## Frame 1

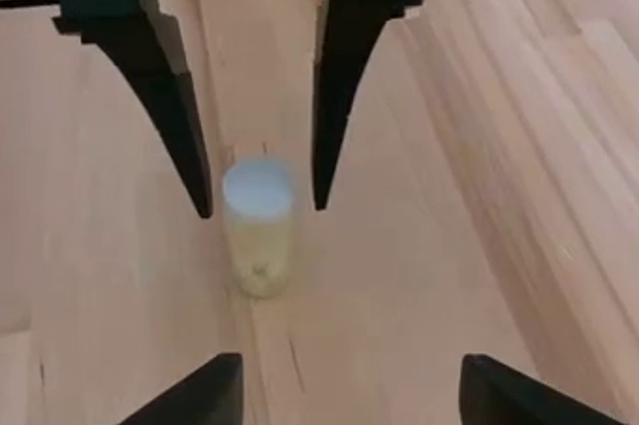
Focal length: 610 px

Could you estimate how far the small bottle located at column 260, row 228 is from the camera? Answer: 0.229 metres
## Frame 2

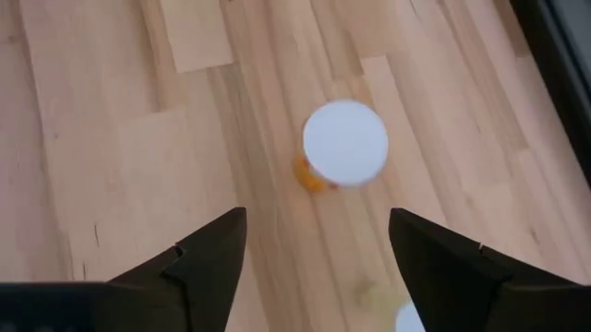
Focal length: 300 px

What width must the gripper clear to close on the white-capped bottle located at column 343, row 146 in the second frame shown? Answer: 0.045 metres
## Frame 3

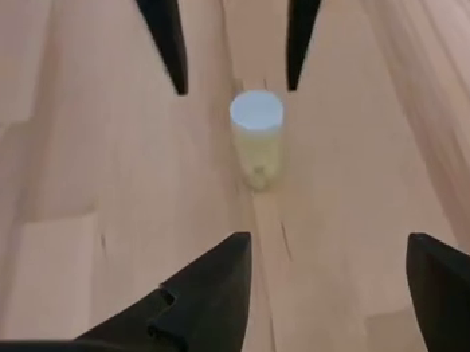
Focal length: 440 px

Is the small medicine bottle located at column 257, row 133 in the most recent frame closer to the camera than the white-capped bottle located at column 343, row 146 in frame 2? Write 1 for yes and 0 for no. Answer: 0
